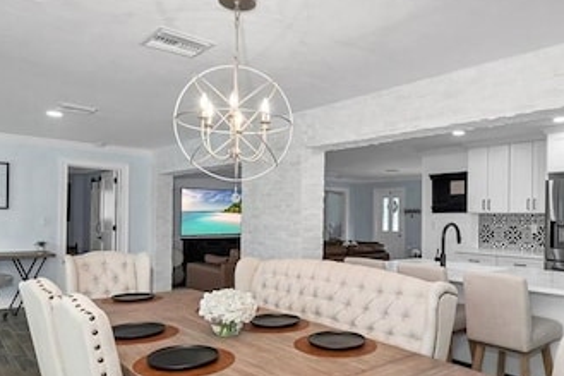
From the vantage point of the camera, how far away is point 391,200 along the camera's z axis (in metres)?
12.0

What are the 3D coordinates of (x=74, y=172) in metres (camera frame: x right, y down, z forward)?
(-3.81, -0.23, 9.39)

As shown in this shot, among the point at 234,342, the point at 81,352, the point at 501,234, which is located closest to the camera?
the point at 81,352

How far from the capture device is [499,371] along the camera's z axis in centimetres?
304

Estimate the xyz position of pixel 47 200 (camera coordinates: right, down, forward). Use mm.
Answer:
(-3141, 214, 6840)

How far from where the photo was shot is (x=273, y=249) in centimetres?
454

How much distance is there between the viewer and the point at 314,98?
3921 millimetres

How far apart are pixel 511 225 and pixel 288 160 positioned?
3.17 m

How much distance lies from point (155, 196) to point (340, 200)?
6.28 metres

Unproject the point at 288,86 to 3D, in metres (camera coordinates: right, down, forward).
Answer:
(0.09, -0.75, 3.60)

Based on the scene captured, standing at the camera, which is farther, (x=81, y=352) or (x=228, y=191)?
(x=228, y=191)

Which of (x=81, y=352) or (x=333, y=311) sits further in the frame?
(x=333, y=311)

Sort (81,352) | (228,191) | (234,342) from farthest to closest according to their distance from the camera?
(228,191) → (234,342) → (81,352)

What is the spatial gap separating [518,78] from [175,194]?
8.38m

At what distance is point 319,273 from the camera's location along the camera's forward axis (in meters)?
2.96

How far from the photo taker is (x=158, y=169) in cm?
739

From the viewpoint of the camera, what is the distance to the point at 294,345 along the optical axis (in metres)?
2.04

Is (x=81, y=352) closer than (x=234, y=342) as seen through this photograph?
Yes

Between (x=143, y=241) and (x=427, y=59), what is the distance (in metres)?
5.68

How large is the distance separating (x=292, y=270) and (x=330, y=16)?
1.67 metres

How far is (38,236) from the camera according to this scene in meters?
6.78

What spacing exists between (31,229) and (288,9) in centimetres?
575

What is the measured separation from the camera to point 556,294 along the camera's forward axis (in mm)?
2748
